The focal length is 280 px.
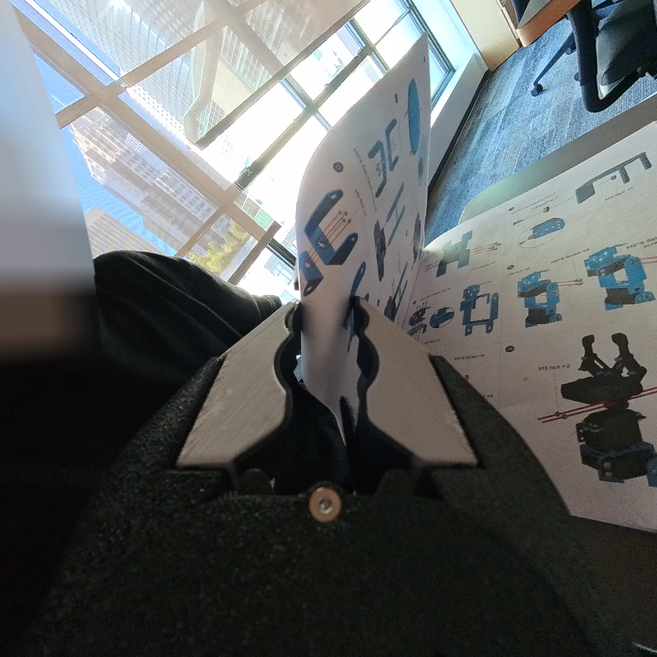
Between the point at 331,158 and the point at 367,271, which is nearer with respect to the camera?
the point at 331,158

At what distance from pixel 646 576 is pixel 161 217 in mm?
1989

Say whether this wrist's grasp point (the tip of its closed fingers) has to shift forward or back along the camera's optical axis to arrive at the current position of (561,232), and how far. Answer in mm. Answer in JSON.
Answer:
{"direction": "forward", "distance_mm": 64}

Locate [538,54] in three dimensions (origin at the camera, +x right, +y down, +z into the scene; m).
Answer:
(1.937, -2.527, 2.540)

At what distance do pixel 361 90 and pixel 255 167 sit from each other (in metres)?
1.598

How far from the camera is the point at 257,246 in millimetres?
1601

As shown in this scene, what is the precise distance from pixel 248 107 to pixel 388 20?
2.589 m

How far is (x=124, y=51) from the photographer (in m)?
1.460

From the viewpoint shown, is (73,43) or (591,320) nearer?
(591,320)

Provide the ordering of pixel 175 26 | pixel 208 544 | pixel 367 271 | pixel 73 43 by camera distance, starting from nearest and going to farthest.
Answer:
pixel 208 544
pixel 367 271
pixel 73 43
pixel 175 26

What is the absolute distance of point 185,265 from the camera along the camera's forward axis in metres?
0.365

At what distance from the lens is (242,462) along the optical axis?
6.3cm

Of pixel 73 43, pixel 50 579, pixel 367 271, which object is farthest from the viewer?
pixel 73 43

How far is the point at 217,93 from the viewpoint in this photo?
1684 mm

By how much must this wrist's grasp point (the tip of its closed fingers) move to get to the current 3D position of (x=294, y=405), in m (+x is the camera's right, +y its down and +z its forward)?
(-0.048, 0.124, 0.240)

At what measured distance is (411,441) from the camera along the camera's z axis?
0.219 feet

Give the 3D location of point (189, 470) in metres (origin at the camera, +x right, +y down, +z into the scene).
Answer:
(-0.031, 0.032, 0.061)

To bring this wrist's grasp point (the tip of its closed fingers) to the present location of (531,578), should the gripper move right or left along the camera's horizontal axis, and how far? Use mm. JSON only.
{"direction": "right", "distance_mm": 32}

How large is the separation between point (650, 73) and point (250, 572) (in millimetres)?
1373

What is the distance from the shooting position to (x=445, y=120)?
274.9 centimetres

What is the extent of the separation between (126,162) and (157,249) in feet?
1.610

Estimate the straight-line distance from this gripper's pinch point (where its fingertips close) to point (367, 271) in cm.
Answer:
3.0

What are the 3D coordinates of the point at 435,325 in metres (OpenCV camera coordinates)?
(0.102, -0.002, 0.264)

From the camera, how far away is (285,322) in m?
0.111

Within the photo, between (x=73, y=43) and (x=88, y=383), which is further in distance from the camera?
(x=73, y=43)

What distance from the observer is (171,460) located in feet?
0.207

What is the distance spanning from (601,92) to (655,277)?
4.175 ft
